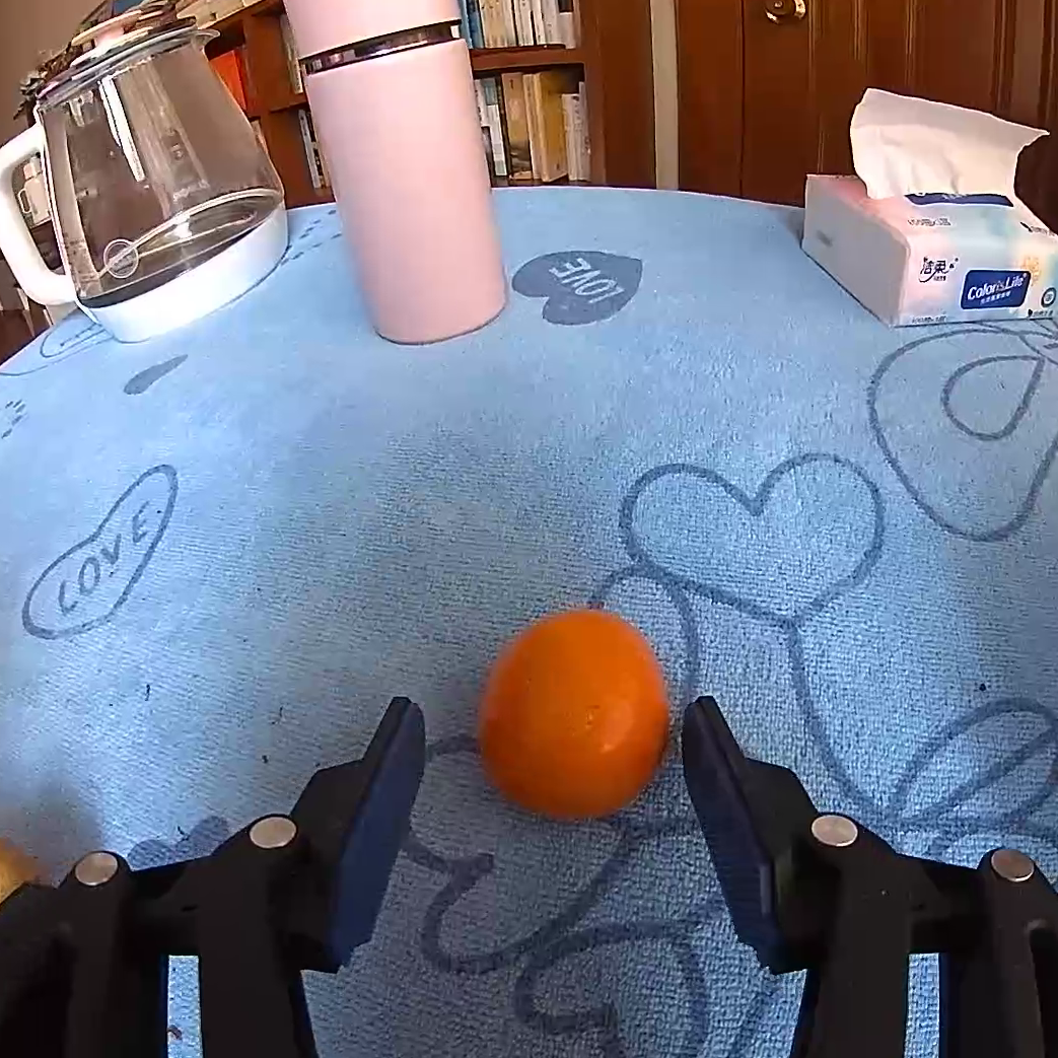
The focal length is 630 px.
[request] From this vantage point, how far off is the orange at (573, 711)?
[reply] 10.7 cm.
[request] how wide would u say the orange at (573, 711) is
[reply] 3.6 cm.
